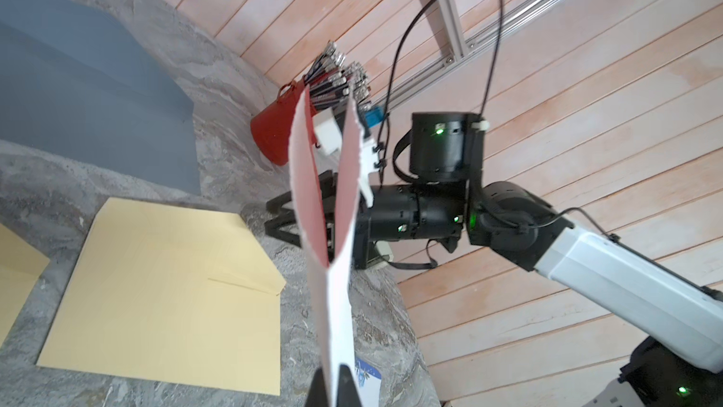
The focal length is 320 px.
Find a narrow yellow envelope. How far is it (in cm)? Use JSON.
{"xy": [168, 312], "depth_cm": 27.8}
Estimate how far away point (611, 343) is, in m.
0.631
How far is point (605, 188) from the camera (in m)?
0.668
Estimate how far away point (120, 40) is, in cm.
36.1
